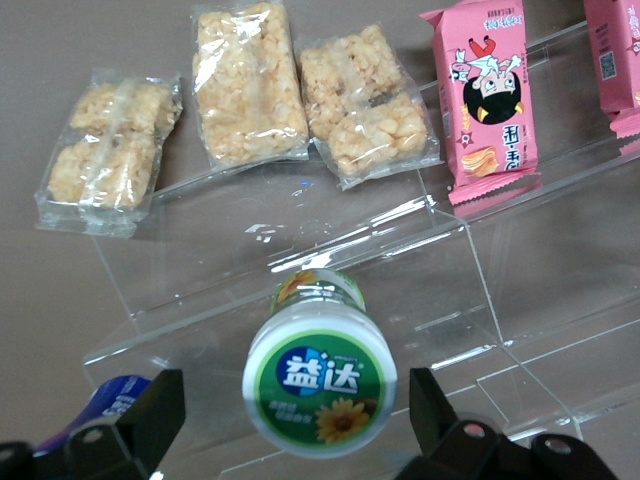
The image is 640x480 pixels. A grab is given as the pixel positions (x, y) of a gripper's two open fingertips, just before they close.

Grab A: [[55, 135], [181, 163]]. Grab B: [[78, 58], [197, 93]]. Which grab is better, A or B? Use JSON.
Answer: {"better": "A", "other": "slips"}

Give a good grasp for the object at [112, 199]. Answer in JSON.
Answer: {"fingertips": [[56, 139], [179, 165]]}

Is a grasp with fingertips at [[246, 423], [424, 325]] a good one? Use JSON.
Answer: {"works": true}

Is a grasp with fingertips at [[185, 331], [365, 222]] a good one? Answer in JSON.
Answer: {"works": false, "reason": "slips"}

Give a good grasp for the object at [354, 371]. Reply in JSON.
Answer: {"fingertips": [[231, 354], [412, 351]]}

